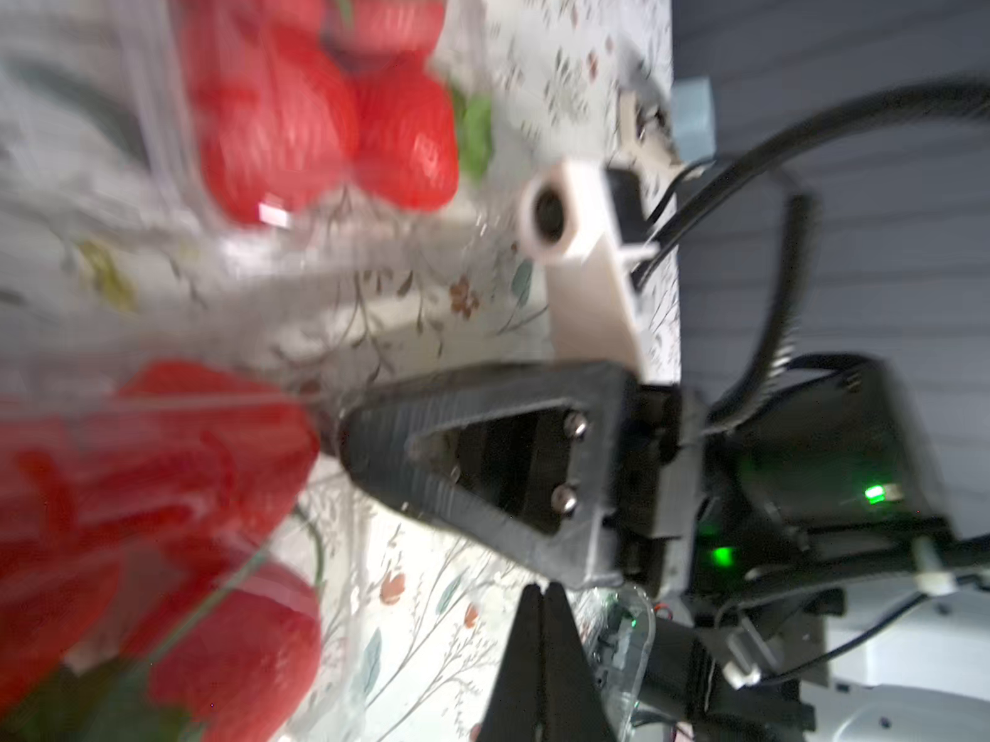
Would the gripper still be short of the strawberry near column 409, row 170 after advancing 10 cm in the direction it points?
No

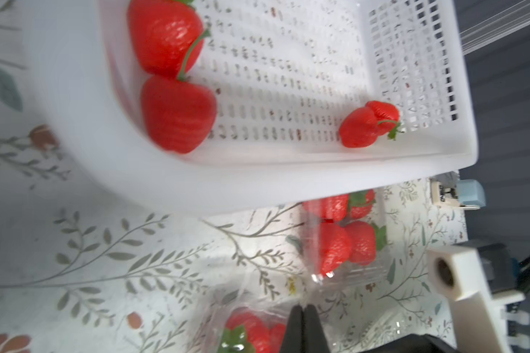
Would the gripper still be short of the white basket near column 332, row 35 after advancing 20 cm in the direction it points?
Yes

